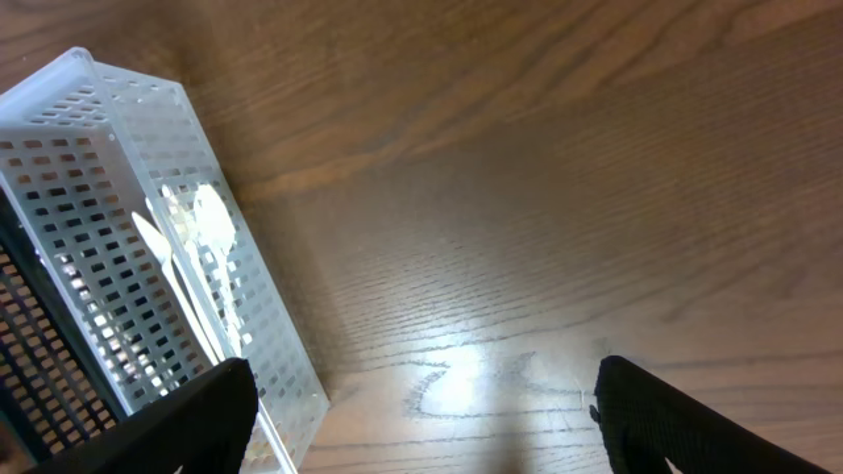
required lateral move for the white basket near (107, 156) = left
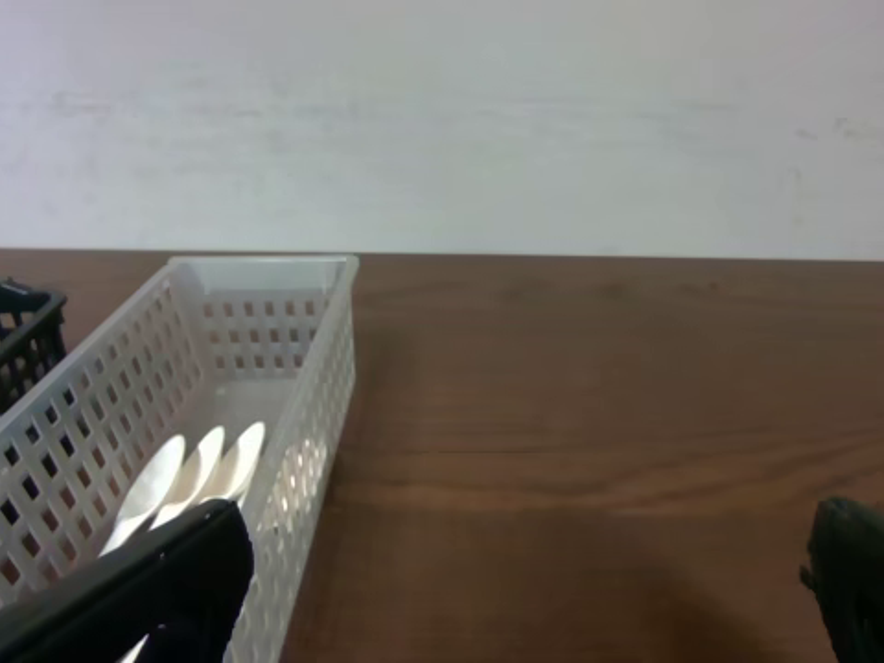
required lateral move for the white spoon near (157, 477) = left
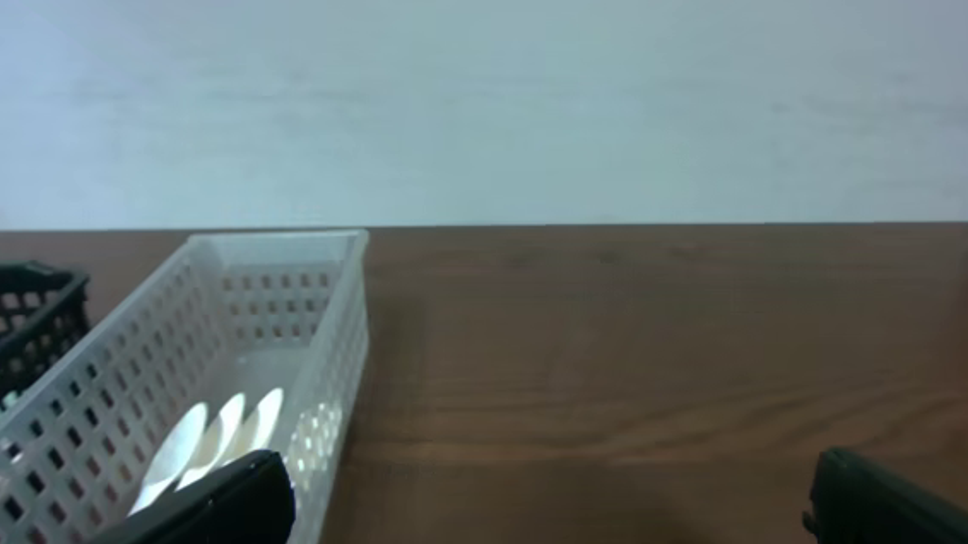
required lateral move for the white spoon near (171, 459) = left
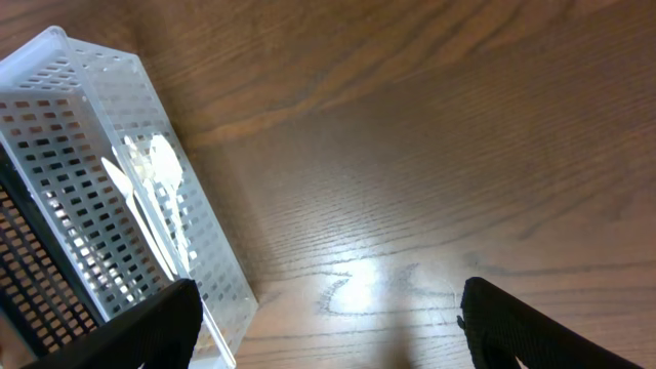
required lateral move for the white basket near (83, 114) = left
